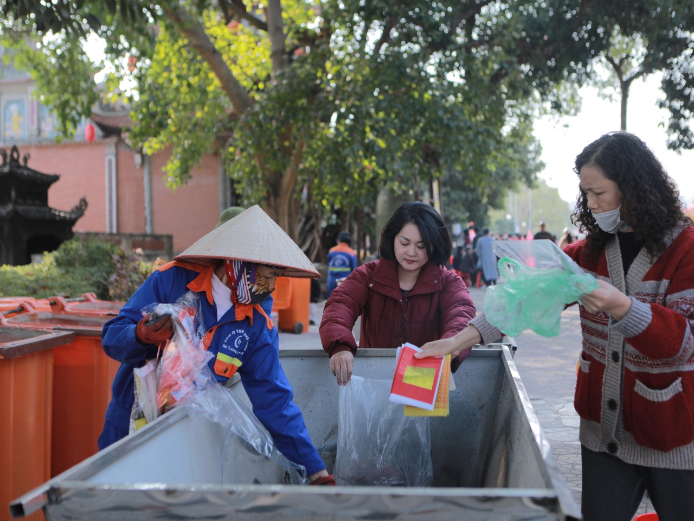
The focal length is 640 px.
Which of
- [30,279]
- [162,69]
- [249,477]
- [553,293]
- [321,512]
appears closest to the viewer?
[321,512]

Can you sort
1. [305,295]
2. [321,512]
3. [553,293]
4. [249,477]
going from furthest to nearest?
1. [305,295]
2. [249,477]
3. [553,293]
4. [321,512]

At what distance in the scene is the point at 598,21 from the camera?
15108 mm

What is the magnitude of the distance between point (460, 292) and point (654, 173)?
1.20 metres

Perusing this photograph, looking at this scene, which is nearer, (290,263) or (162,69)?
(290,263)

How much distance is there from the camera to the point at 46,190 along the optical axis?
540 inches

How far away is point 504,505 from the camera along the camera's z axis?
1370 mm

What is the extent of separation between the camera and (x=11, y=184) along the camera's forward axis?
13013 millimetres

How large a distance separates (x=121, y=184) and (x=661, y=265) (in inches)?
830

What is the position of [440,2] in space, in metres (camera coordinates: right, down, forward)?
(1.66, -4.59, 11.45)

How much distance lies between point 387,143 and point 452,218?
24.6m

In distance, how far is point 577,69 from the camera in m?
16.5

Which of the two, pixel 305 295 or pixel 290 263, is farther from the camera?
pixel 305 295

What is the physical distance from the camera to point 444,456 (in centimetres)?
284

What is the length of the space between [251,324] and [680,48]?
17.8m

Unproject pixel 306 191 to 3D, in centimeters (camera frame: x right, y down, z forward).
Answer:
(-104, -176, 1644)

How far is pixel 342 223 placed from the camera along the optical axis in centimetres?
1708

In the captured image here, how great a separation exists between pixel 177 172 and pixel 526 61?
350 inches

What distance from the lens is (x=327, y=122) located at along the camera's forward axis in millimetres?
10642

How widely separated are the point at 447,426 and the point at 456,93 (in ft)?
29.4

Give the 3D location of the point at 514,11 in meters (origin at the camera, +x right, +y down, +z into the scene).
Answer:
(3.59, -5.34, 13.81)

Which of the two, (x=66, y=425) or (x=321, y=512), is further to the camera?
(x=66, y=425)

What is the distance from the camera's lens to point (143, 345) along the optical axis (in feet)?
7.42
